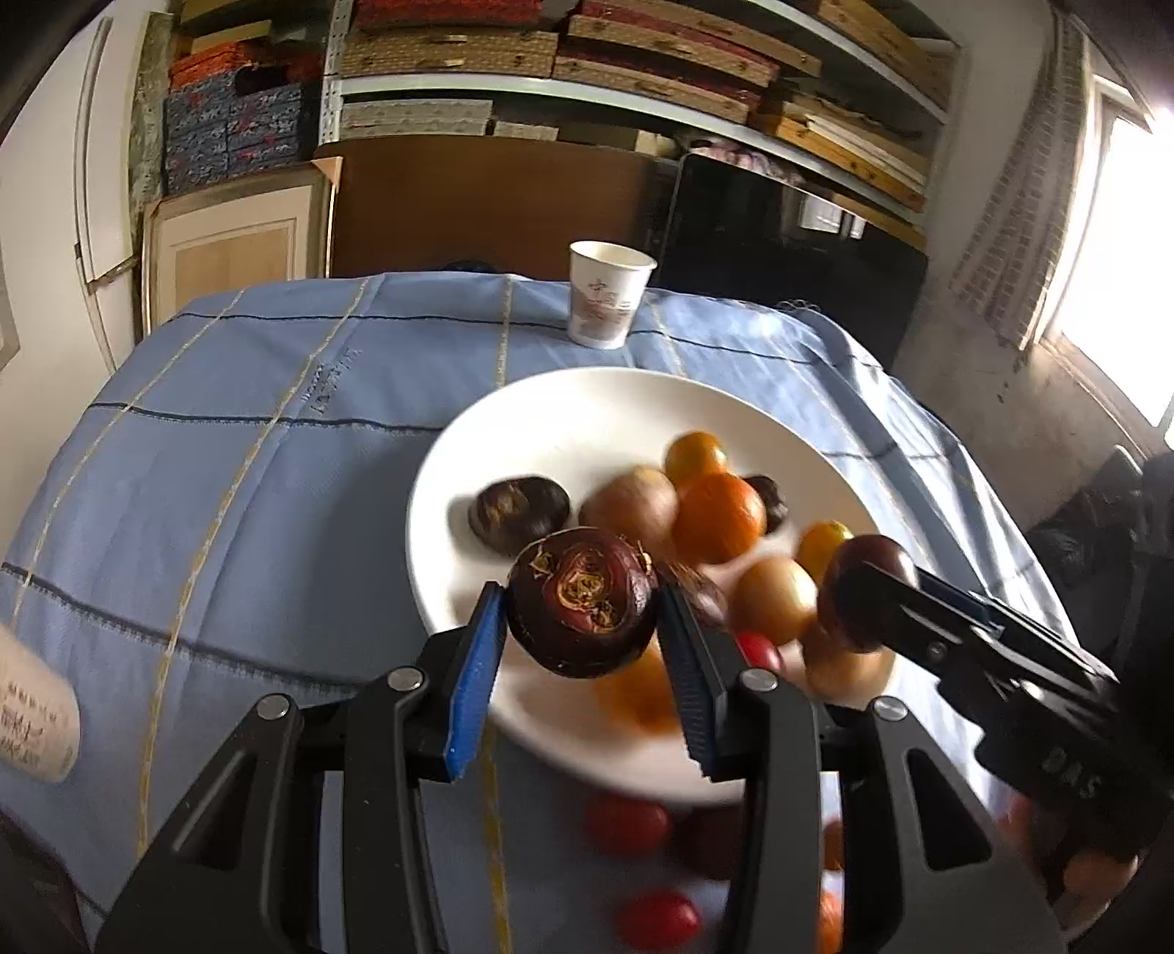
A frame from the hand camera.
Which is shorter in length in real life, the dark wrinkled fruit at x=580, y=597 or the paper cup at x=609, y=276? The dark wrinkled fruit.
Using the wrist camera's axes, express the position of the paper cup at x=609, y=276 relative to the white plate at x=577, y=425 as left/right, up/down and forward/back distances. Right 2.5 cm, up 13.2 cm, forward 6.2 cm.
What is the depth of the paper cup at x=609, y=276 relative to the dark wrinkled fruit at x=580, y=597, as seen from the camera: farther or closer? Farther.
Image-space vertical direction needed to move the paper cup at x=609, y=276 onto the dark wrinkled fruit at x=580, y=597: up or down? Down.
